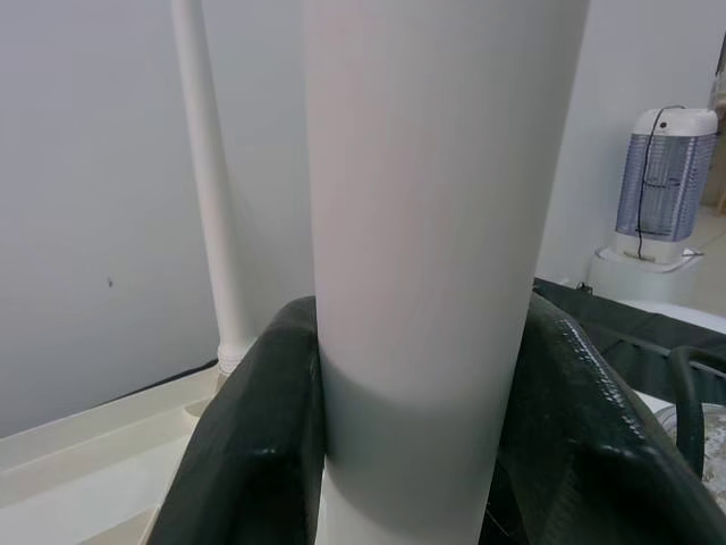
In this image, the depth of the white upright plastic tube @ (437, 228) is roughly 0.057 m.
Going straight from the white upright plastic tube @ (437, 228) to the spot at pixel (394, 310) covers 0.012 m.
The distance of the spot at pixel (444, 466) from the spot at pixel (321, 262) is about 0.037 m.
The spot at pixel (332, 329) sits 0.068 m from the camera.
Taking depth into account, the spot at pixel (515, 375) and the spot at pixel (332, 329) are 0.031 m apart.
The spot at pixel (321, 262) is at a depth of 0.067 m.
The distance between the lens and the spot at pixel (515, 375) is 0.074 m.
